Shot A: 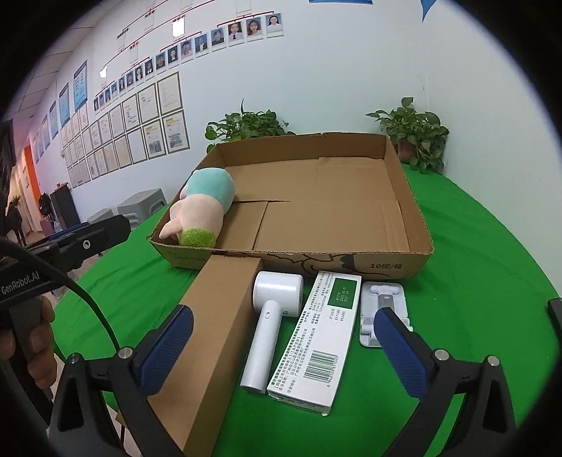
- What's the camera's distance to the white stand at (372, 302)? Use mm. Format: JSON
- {"result_mm": 221}
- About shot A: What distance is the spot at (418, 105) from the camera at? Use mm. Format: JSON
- {"result_mm": 834}
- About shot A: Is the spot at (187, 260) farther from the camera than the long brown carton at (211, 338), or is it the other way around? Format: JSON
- {"result": "spot at (187, 260)"}
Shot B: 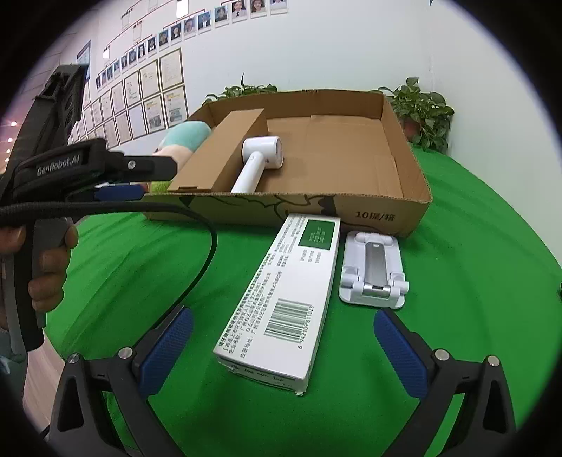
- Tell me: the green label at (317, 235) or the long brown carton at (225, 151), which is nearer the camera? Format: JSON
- {"result": "green label"}
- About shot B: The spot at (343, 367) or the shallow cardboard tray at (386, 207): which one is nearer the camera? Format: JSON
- {"result": "spot at (343, 367)"}
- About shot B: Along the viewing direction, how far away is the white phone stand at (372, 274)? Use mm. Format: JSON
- {"result_mm": 169}
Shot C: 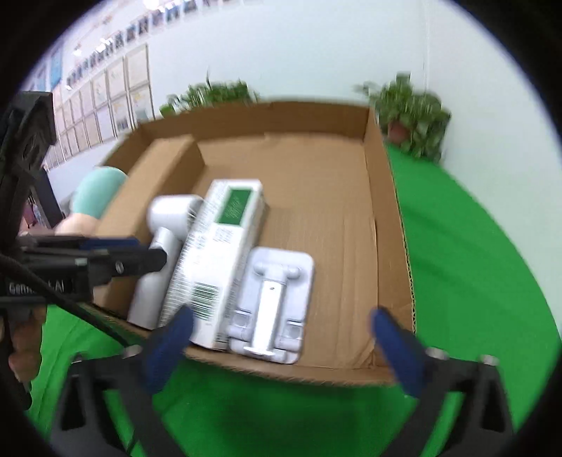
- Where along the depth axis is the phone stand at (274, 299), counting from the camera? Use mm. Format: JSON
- {"result_mm": 163}
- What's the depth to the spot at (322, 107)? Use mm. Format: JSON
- {"result_mm": 264}
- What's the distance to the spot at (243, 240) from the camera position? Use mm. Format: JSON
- {"result_mm": 187}
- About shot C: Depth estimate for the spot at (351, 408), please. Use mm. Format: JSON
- {"result_mm": 135}
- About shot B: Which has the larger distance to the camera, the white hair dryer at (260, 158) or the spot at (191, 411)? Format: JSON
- {"result": "white hair dryer at (260, 158)"}
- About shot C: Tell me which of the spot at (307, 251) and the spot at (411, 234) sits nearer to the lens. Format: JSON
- {"result": "spot at (307, 251)"}
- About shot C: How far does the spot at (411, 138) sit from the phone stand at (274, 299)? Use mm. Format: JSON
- {"result_mm": 819}
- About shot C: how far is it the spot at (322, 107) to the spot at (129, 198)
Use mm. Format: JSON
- {"result_mm": 287}
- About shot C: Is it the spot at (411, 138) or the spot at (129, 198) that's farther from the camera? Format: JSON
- {"result": "spot at (411, 138)"}
